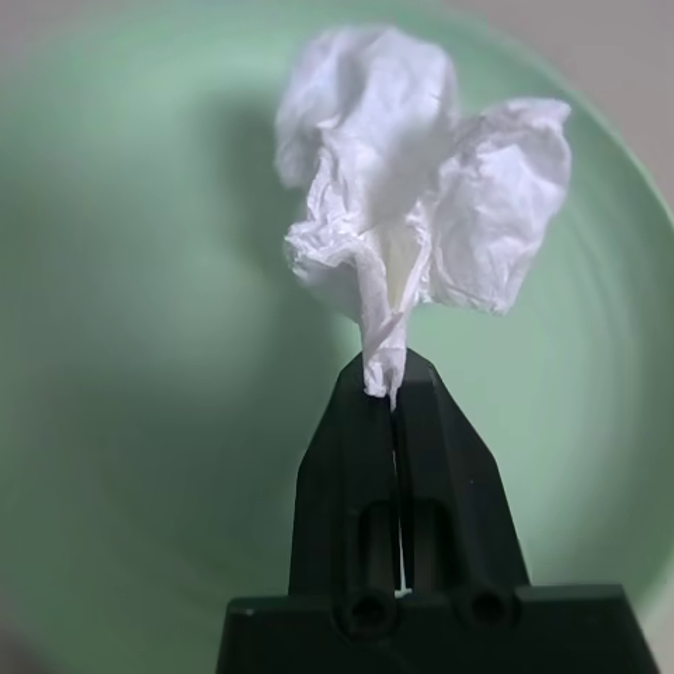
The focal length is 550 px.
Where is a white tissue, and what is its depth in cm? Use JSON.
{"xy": [431, 202], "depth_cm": 10.7}
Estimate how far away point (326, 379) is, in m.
0.15
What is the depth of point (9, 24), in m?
0.16
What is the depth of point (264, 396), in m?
0.15
